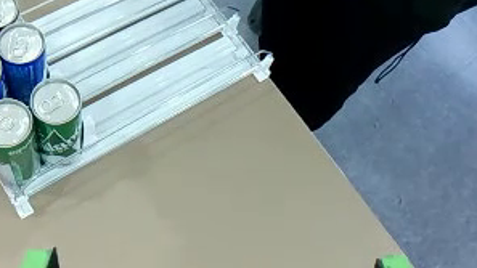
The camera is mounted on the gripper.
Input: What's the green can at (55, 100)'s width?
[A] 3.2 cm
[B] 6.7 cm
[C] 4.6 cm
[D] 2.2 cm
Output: [C]
